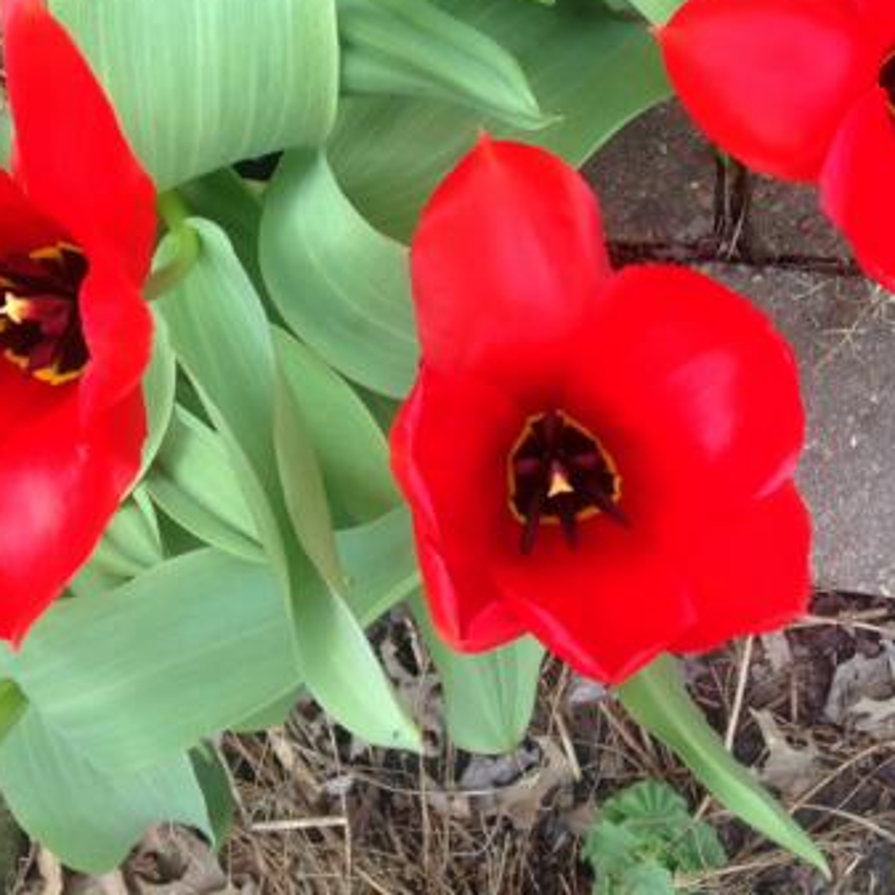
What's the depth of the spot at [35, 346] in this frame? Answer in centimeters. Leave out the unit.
58.4
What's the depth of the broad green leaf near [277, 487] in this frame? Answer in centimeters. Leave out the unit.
62.1
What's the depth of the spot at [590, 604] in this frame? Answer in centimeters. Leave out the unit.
53.9
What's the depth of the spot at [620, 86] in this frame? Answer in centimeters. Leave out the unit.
69.9
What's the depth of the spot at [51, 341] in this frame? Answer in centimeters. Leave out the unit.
58.7
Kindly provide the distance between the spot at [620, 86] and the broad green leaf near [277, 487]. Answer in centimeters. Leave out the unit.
15.2
